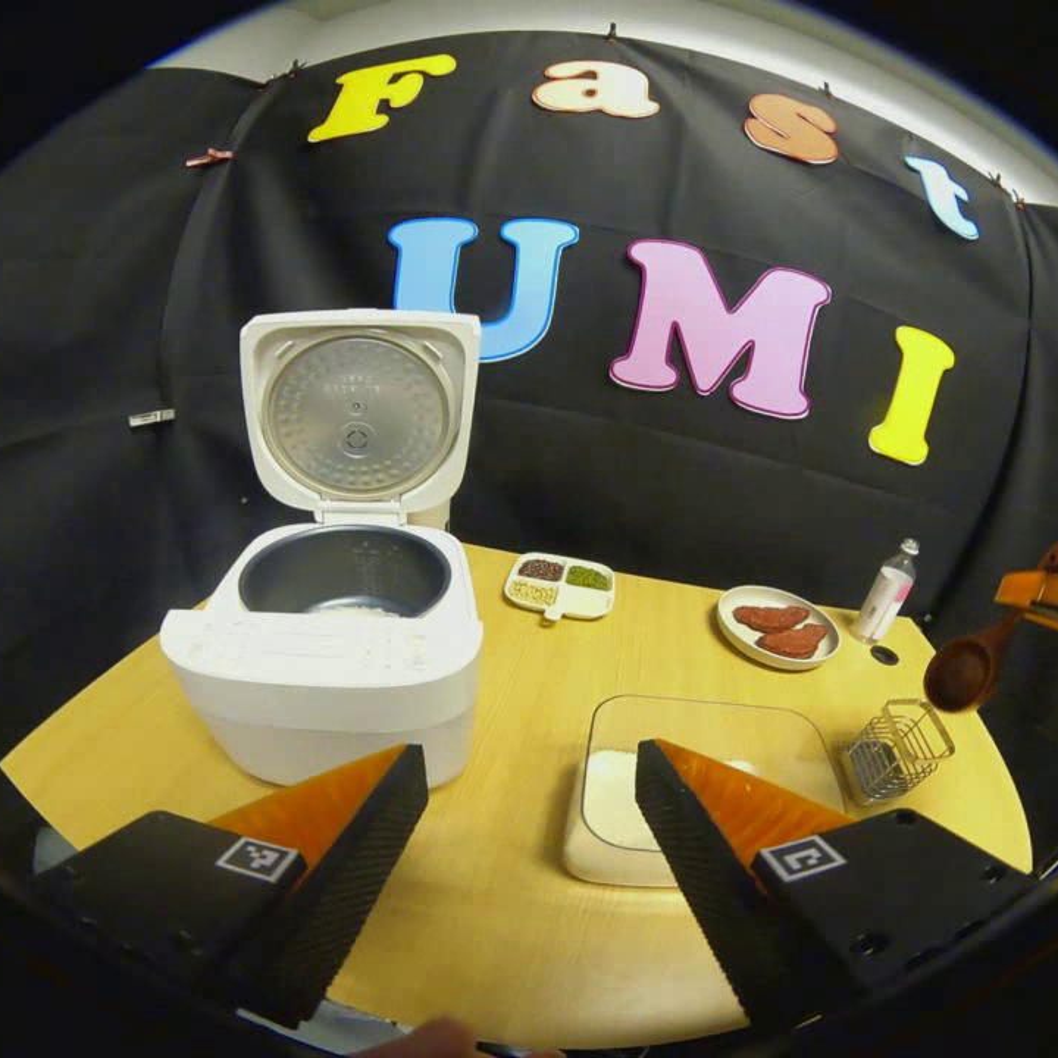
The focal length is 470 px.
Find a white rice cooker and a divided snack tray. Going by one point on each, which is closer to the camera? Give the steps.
White rice cooker: pixel (328, 669), depth ≈ 24.7 cm
Divided snack tray: pixel (560, 585), depth ≈ 68.2 cm
Comparison: 24.7 < 68.2
Answer: white rice cooker
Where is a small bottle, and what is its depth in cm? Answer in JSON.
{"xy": [885, 591], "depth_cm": 57.2}
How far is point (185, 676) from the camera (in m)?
0.23
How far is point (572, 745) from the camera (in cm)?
41.9
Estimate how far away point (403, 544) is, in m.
0.48
